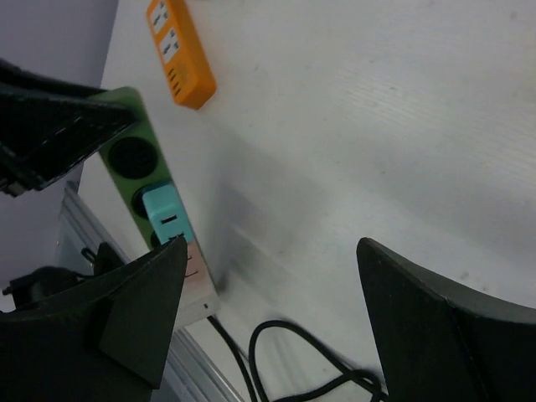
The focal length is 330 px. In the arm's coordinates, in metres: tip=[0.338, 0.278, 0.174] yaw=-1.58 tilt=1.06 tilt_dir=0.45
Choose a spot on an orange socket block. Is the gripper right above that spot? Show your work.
Orange socket block: at (188, 74)
Going straight down, the gripper lands at: (391, 230)
Offset right in the picture ≈ -0.226 m
Offset up in the picture ≈ 0.179 m
Picture right, in the arm's axes = (cos(yaw), sin(yaw)) = (cos(-1.58), sin(-1.58)) = (-0.009, -1.000)
Picture up, in the arm's axes = (-sin(yaw), cos(yaw)) = (1.000, -0.009)
Move = offset right × picture right + offset up × picture up = -0.226 × (-0.009, -1.000) + 0.179 × (1.000, -0.009) = (0.181, 0.224) m
New position = tip + move = (0.338, 0.278) + (0.181, 0.224) = (0.519, 0.502) m
Length of the move = √(0.181² + 0.224²) = 0.288 m
Lined up (within 0.02 m)? 0.288 ≥ 0.02, so no
